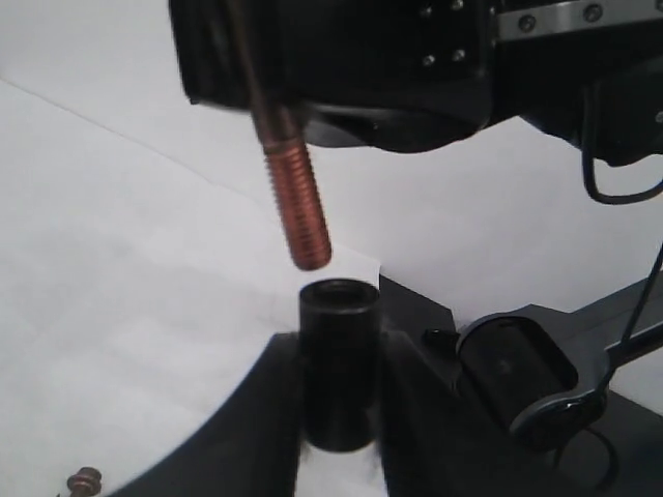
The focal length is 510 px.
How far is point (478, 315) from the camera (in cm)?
69.3
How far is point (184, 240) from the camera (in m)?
0.53
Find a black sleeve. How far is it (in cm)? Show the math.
Location: (339, 361)
Edges: (340, 279), (340, 451)
Size in the image = 451 − 279 = 172 px
Real size ≈ 3.6 cm
Distance = focal length × real size / size in the image = 510 × 3.6 / 172 = 10.7 cm
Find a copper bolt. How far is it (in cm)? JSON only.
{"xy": [296, 197], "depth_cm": 13.0}
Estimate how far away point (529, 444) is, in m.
0.33
